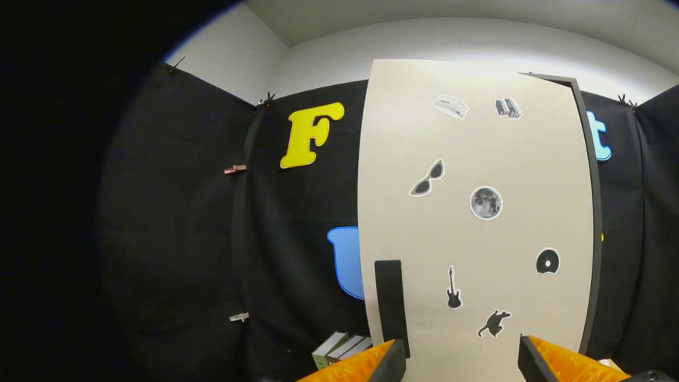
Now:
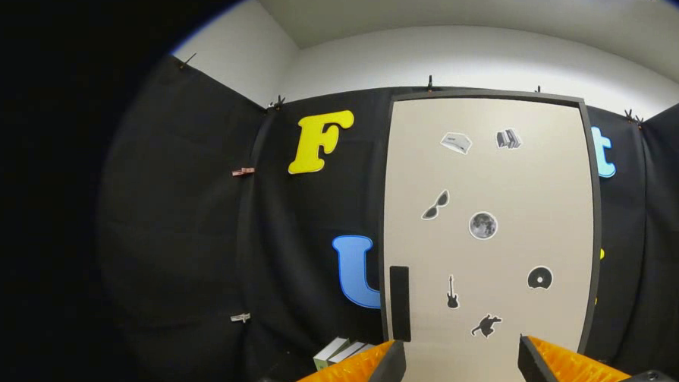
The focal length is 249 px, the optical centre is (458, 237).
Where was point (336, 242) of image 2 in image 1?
[331, 235]
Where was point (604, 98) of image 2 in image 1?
[597, 84]
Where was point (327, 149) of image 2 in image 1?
[318, 142]
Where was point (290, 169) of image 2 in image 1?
[282, 164]
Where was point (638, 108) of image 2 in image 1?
[631, 93]
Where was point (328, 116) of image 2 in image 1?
[318, 109]
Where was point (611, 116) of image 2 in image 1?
[604, 101]
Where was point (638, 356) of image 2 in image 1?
[642, 344]
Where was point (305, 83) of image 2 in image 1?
[295, 78]
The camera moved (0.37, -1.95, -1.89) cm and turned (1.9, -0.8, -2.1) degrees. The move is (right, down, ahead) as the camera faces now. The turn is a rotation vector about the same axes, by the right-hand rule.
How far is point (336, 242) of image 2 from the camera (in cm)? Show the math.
Match in image 1: (331, 235)
Lens distortion: too large to triangulate
Depth by eye ≈ 83.5 cm
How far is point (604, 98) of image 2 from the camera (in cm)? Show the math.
Match in image 1: (597, 84)
Lens distortion: too large to triangulate
Depth by eye ≈ 89.2 cm
